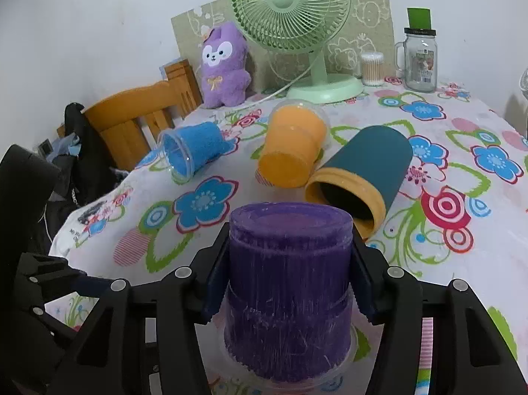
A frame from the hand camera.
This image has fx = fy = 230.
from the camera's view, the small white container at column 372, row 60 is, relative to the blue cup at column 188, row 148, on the right.
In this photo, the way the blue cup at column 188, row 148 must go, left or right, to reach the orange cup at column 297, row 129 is right.
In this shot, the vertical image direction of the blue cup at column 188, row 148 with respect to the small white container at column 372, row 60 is down.
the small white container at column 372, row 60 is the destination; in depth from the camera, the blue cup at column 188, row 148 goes farther
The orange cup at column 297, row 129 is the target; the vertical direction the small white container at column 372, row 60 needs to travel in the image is down.
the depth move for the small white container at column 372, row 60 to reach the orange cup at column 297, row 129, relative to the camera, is closer
